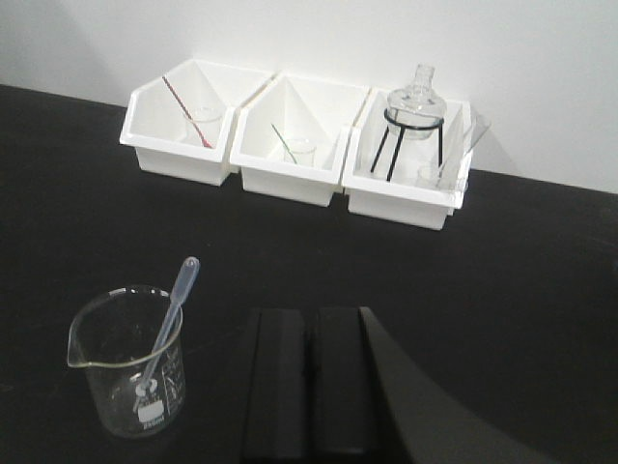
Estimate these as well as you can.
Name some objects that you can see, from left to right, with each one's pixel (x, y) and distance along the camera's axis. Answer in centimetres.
- glass beaker: [142, 339]; 38.1 cm
- white plastic bin: [155, 124]; 70.6 cm
- glass beaker: [203, 127]; 72.1 cm
- glass beaker: [299, 151]; 67.3 cm
- white plastic bin: [323, 112]; 80.1 cm
- white plastic bin: [408, 198]; 59.9 cm
- clear glass flask: [415, 104]; 61.3 cm

